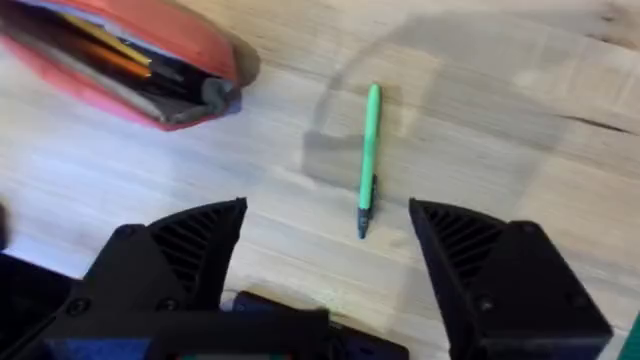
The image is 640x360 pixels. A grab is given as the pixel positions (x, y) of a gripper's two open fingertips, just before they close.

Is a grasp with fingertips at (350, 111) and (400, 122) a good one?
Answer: No

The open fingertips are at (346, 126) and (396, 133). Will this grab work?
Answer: Yes

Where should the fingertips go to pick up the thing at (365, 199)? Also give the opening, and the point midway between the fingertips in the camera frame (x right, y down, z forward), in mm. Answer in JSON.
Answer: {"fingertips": [[338, 151], [401, 152]], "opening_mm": 57, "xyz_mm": [41, -21, 333]}

